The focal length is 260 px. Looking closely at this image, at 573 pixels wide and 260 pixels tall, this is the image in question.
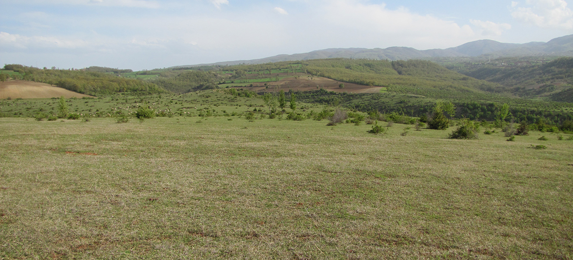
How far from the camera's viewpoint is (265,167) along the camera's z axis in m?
11.7

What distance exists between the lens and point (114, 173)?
10.1 meters

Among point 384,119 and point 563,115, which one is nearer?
point 384,119

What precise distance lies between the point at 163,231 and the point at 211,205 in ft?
5.39

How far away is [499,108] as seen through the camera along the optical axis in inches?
2571

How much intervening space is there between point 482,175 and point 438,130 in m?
22.0

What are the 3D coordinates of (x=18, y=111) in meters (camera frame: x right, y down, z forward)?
(-58.10, -3.99, 56.67)

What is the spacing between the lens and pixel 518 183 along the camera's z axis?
10.4 m

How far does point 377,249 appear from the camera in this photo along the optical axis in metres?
5.73

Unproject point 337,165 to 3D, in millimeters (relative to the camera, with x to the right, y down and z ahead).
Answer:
(2375, 1667, 12271)

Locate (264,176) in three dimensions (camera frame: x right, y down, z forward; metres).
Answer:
(-0.86, 1.85, 10.34)

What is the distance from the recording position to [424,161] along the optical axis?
44.8 ft

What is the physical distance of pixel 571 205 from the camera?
8448 millimetres

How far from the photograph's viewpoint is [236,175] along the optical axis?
10413mm

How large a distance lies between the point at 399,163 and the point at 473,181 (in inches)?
126

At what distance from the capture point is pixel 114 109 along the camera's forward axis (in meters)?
60.5

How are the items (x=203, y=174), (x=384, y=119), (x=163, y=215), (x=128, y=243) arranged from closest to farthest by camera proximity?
1. (x=128, y=243)
2. (x=163, y=215)
3. (x=203, y=174)
4. (x=384, y=119)

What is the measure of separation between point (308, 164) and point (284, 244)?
21.8 feet

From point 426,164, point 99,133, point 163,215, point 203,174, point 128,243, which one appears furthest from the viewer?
point 99,133

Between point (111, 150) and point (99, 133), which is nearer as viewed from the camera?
point (111, 150)

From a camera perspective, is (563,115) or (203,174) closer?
(203,174)

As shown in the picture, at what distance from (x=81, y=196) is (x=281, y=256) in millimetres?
6615

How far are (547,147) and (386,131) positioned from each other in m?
12.2
